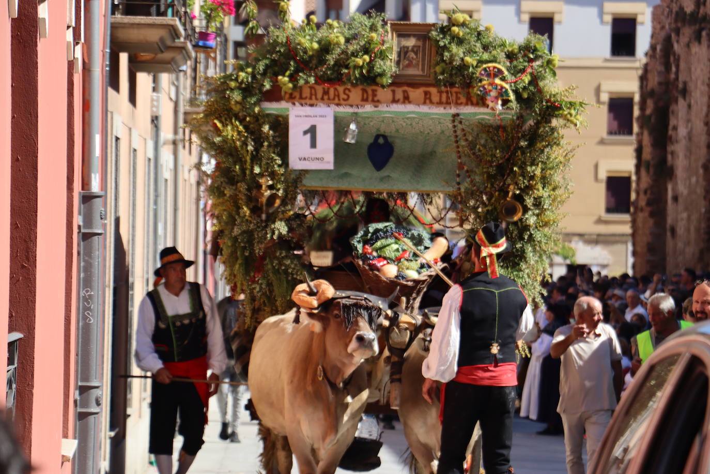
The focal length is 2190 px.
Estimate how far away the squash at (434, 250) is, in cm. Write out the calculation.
Edge pixels: (445, 236), (429, 261)
Actual size: about 23.9 cm
Size in the image = sqrt((445 - 429)^2 + (261 - 236)^2) = 30 px
Distance from the camera = focal length * actual size / size in the image = 2190 * 23.9 / 30 = 1744.7 cm
